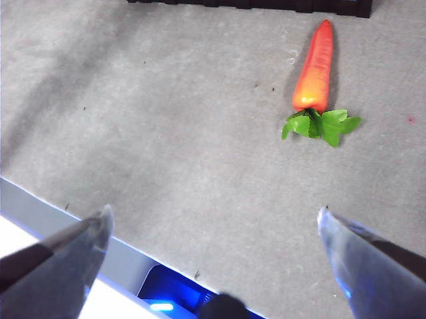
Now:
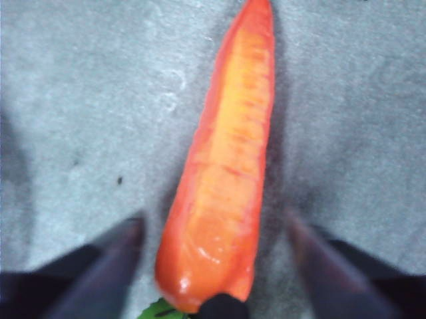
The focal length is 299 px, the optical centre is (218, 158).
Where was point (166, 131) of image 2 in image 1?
[291, 71]
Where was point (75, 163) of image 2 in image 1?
[256, 86]
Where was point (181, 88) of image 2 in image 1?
[296, 56]
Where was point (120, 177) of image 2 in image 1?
[273, 88]
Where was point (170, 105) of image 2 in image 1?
[292, 62]
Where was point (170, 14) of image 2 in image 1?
[290, 32]
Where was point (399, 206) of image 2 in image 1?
[386, 84]
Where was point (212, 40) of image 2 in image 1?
[307, 39]
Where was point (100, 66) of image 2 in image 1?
[264, 52]
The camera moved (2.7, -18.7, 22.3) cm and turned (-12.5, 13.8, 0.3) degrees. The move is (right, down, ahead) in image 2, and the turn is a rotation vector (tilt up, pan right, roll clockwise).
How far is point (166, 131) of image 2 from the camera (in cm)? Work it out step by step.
Same point in image 1: (291, 71)
Lens distortion: small
Corrected for the turn = (291, 71) rotated by (12.5, -13.8, -0.3) degrees = (220, -2)
Shift in y = -2 - 131 = -133 px
Pixels from centre = -2 - 158 = -160 px
Depth = (focal length · move down - pixels from centre · move ahead) / shift = (299 · (-18.7) - (-160) · 22.3) / (-133) = (-5591.3 - (-3568)) / (-133) = -2023.3 / (-133) = 15.2 cm
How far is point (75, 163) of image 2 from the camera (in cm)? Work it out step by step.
Same point in image 1: (256, 86)
Lens distortion: small
Corrected for the turn = (256, 86) rotated by (12.5, -13.8, -0.3) degrees = (183, 12)
Shift in y = 12 - 163 = -151 px
Pixels from centre = 12 - 158 = -146 px
Depth = (focal length · move down - pixels from centre · move ahead) / shift = (299 · (-18.7) - (-146) · 22.3) / (-151) = (-5591.3 - (-3255.8)) / (-151) = -2335.5 / (-151) = 15.5 cm
